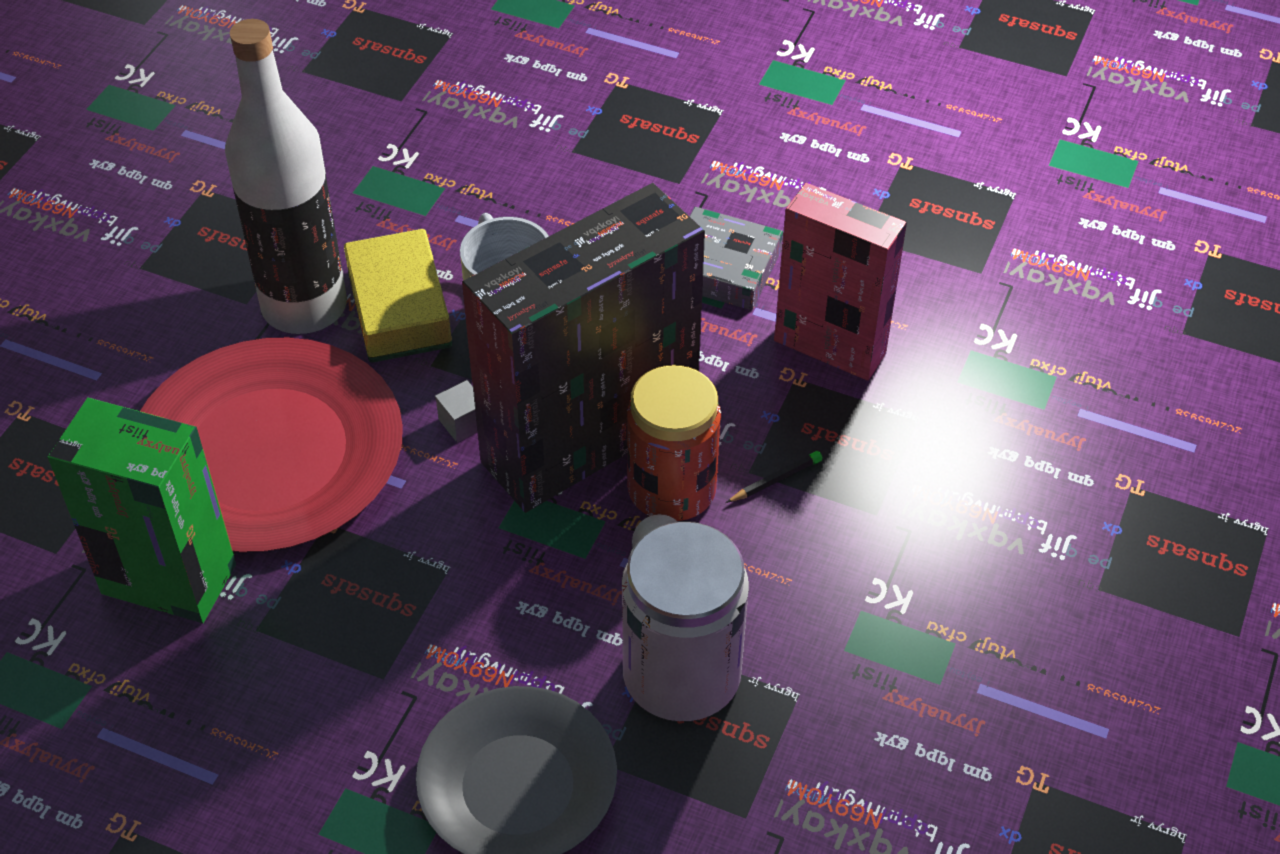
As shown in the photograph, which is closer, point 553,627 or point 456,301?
point 553,627

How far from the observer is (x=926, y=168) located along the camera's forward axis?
176.7 cm

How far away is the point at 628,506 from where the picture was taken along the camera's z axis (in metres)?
1.52

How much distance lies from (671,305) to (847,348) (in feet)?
0.68

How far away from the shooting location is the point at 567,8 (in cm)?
191.5

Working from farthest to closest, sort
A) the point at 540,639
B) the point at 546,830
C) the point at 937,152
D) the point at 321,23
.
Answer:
the point at 321,23 > the point at 937,152 > the point at 540,639 > the point at 546,830

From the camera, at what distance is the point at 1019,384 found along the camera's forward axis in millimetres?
1599

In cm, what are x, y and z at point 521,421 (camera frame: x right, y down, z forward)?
(-9.0, -0.4, 142.3)

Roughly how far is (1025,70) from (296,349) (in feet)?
2.55

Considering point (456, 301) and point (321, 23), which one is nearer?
point (456, 301)

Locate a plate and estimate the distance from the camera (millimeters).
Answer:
(286, 435), 1557 millimeters

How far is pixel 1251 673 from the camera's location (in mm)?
1419

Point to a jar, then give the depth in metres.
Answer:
[683,621], 1.287 metres

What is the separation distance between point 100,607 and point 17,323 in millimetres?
322

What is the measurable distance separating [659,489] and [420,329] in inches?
10.71

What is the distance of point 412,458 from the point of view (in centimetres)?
154.7

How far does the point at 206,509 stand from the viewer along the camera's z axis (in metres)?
1.40

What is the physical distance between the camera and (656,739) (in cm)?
138.2

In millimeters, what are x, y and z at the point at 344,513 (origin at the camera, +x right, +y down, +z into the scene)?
(-235, 69, 1493)
